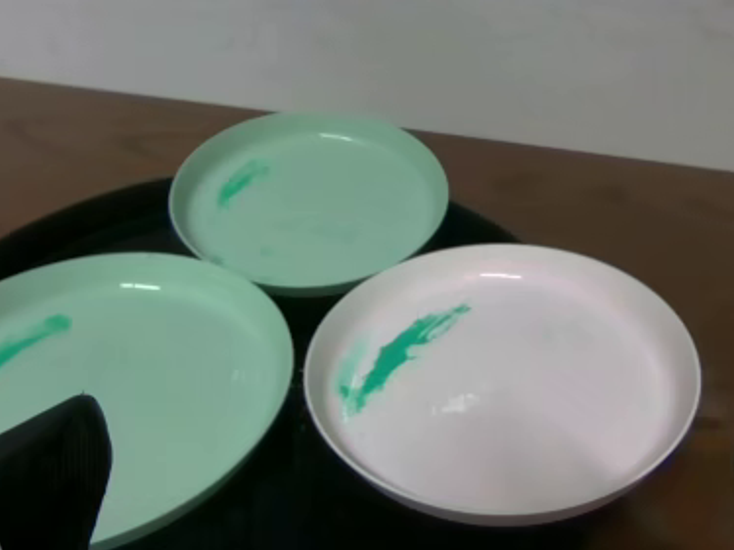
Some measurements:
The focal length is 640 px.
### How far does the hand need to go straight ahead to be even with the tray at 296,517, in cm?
11.8 cm.

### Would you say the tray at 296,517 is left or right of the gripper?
Left.

